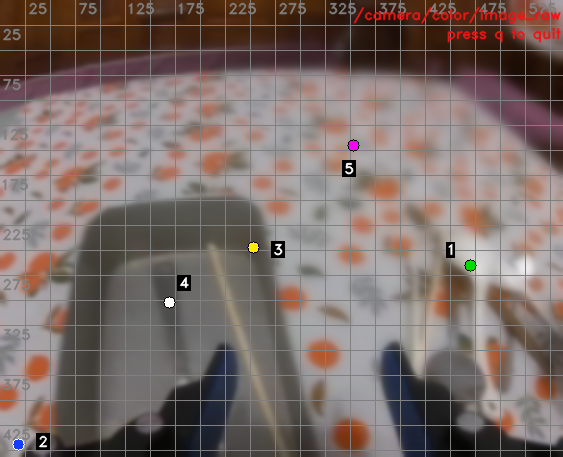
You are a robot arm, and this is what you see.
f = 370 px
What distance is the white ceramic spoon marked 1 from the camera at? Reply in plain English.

I'd estimate 26.5 centimetres.

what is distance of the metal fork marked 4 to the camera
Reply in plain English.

24.9 centimetres from the camera.

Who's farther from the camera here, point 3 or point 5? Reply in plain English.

I'd go with point 5.

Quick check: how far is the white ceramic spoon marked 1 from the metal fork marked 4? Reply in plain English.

I get 23.1 centimetres.

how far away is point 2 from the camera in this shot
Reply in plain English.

It's roughly 15.8 centimetres from the lens.

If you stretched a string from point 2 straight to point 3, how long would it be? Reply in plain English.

approx 22.1 centimetres

